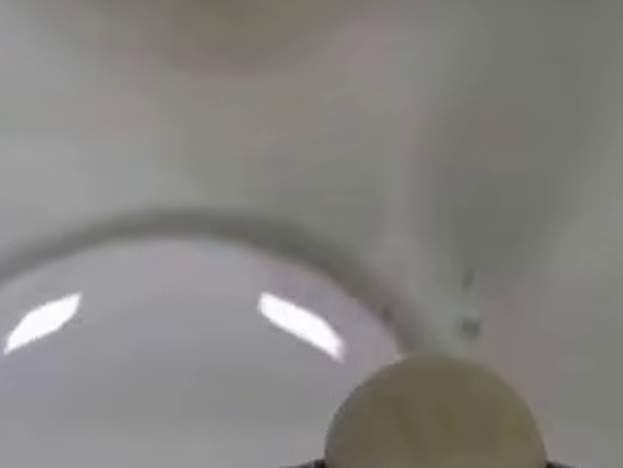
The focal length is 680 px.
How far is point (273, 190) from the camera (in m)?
0.39
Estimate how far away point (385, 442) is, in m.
0.22
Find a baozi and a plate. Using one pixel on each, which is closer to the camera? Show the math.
Baozi: at (432, 448), depth ≈ 21.6 cm
Plate: at (42, 452), depth ≈ 35.0 cm
Depths: 21.6 < 35.0
Closer to the camera: baozi
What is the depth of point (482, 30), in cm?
41.6
